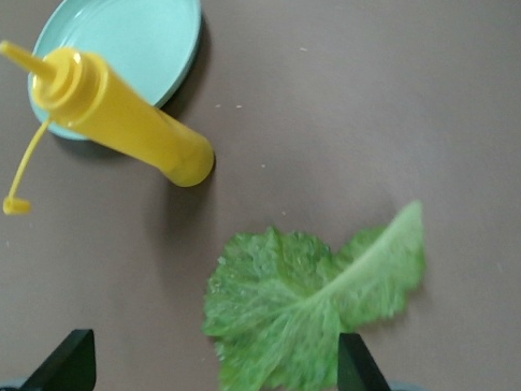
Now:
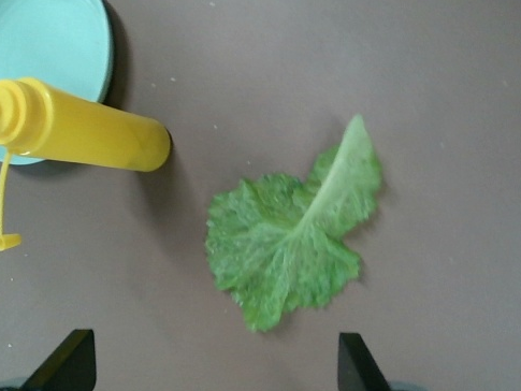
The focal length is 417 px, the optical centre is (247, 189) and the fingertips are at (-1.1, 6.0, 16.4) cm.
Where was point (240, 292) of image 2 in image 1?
[225, 345]
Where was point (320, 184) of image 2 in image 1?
[352, 261]
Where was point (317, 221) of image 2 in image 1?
[335, 299]
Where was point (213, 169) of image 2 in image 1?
[245, 206]
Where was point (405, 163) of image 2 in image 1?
[452, 272]
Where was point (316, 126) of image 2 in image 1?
[367, 199]
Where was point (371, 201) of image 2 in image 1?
[401, 299]
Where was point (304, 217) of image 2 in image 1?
[322, 290]
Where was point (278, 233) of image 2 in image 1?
[289, 297]
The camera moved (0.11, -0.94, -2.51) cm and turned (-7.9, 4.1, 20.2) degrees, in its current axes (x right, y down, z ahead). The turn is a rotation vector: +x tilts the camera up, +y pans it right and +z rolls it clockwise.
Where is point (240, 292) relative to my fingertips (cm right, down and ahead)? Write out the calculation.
Same point in image 1: (225, 345)
Lens distortion: small
Corrected for the turn = (225, 345) rotated by (7.9, -4.1, -20.2) degrees = (240, 287)
Parallax in y = 287 - 292 = -5 px, too small to triangulate
Depth ≈ 33.0 cm
Right of the camera = (x - centre x) * depth / focal length = (240 - 247) * 33.0 / 417 = -0.6 cm
Down from the camera = (y - centre y) * depth / focal length = (292 - 189) * 33.0 / 417 = 8.2 cm
Offset = (right, down, depth) - fingertips = (-0.6, 8.2, 33.0) - (-1.1, 6.0, 16.4) = (0.5, 2.2, 16.6) cm
Between the fingers? no
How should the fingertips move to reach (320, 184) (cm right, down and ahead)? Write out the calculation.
Same point in image 1: (352, 261)
Lens distortion: small
Corrected for the turn = (352, 261) rotated by (7.9, -4.1, -20.2) degrees = (329, 169)
Parallax in y = 169 - 184 = -15 px
Pixels from centre = 169 - 189 = -20 px
Depth = (focal length * move down - pixels from centre * move ahead) / parallax = (417 * (-0.94) - (-20) * (-2.51)) / (-15) = (-391.98 - 50.2) / (-15) = -442.18 / (-15) = 29.5 cm
Right of the camera = (x - centre x) * depth / focal length = (320 - 247) * 29.5 / 417 = 5.2 cm
Down from the camera = (y - centre y) * depth / focal length = (184 - 189) * 29.5 / 417 = -0.4 cm
Offset = (right, down, depth) - fingertips = (5.2, -0.4, 29.5) - (-1.1, 6.0, 16.4) = (6.3, -6.4, 13.1) cm
Between the fingers? no
